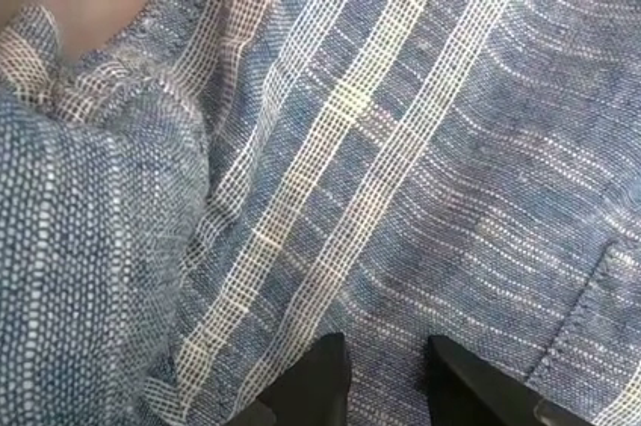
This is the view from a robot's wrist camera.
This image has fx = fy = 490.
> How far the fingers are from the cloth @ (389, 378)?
~5mm.
